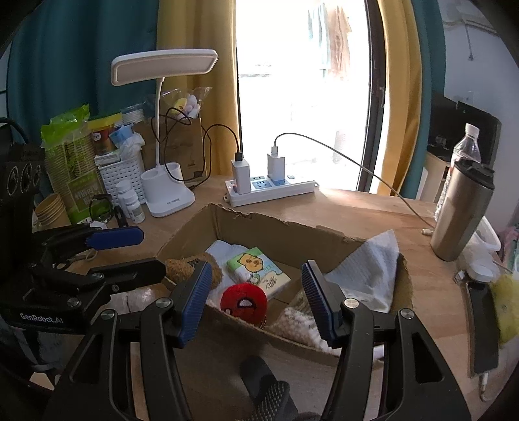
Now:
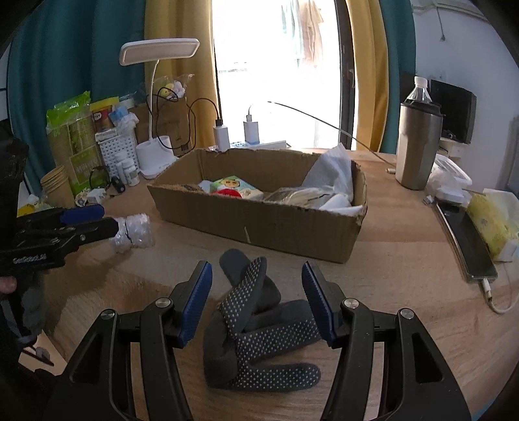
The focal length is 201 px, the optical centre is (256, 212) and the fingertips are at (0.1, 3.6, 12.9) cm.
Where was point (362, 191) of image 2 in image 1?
[408, 300]
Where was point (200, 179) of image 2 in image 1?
[214, 238]
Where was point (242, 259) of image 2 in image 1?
[262, 366]
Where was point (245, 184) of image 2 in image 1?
[269, 264]
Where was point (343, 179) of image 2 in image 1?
[386, 277]
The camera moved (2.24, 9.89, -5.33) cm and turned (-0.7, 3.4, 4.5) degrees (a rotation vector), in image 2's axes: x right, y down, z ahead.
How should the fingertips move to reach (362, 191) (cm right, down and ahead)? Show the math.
In image 1: (408, 300)
Lens distortion: too large to triangulate
Estimated depth ≈ 19.2 cm
Right of the camera ≈ 11.3 cm
Down from the camera ≈ -2.2 cm
From the fingertips = (right, down, depth) - fingertips = (11.3, -2.2, 19.2) - (0.1, 3.6, 12.9) = (11.2, -5.8, 6.3) cm
Between the fingers? no
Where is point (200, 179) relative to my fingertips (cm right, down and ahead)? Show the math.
In image 1: (214, 238)
Lens distortion: small
With the camera's turn undone = (214, 238) rotated by (0.7, -3.4, -4.5) degrees = (204, 240)
Parallax in y = 240 - 179 = 61 px
Pixels from centre = 240 - 212 = 28 px
Depth = (focal length * move down - pixels from centre * move ahead) / parallax = (201 * 9.89 - 28 * (-5.33)) / 61 = (1987.89 - (-149.24)) / 61 = 2137.13 / 61 = 35.0 cm
Right of the camera ≈ -10.2 cm
Down from the camera ≈ -5.9 cm
From the fingertips = (right, down, depth) - fingertips = (-10.2, -5.9, 35.0) - (0.1, 3.6, 12.9) = (-10.3, -9.5, 22.1) cm
Between the fingers? no
